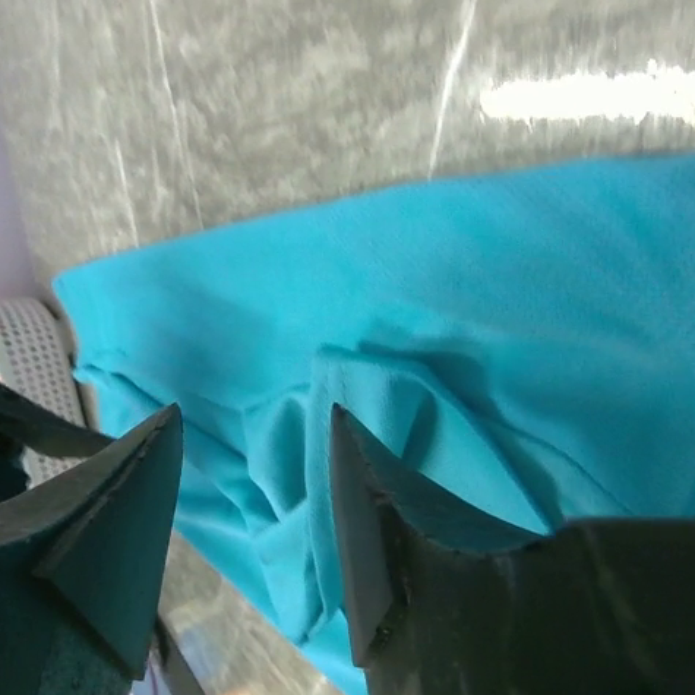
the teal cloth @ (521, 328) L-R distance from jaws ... 6cm right
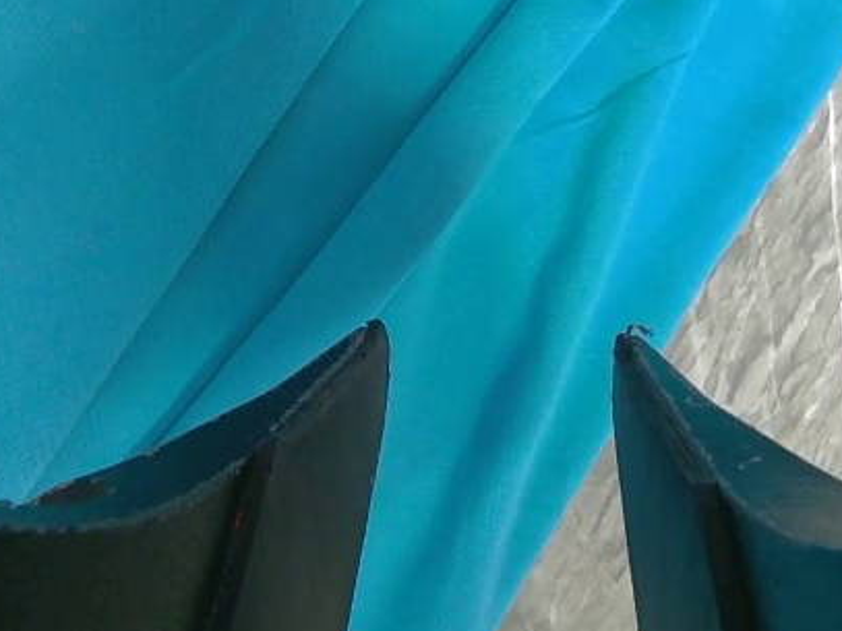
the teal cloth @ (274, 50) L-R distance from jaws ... 5cm left
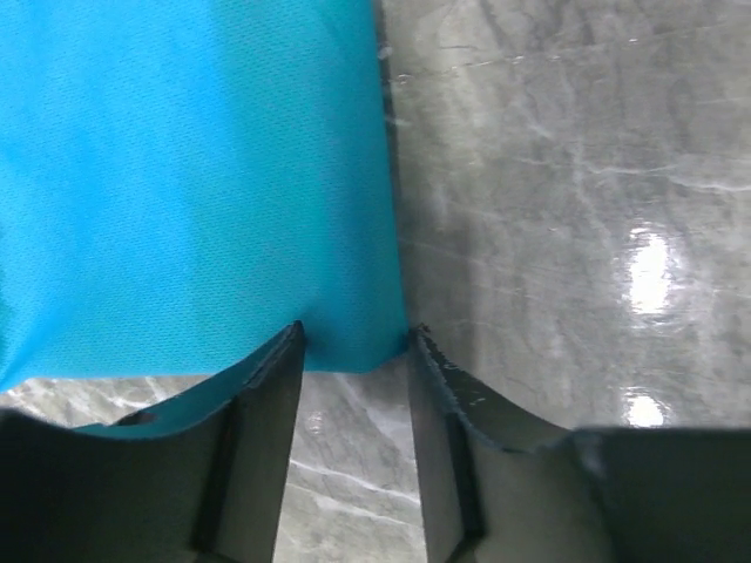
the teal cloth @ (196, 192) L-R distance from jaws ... 5cm left
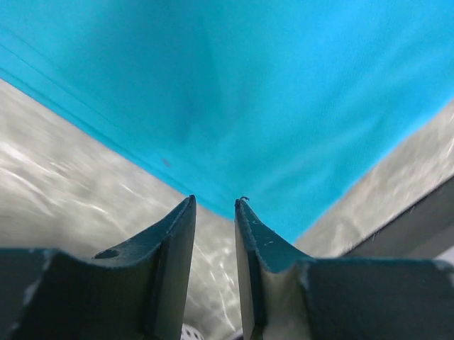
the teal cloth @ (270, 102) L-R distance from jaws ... 3cm right
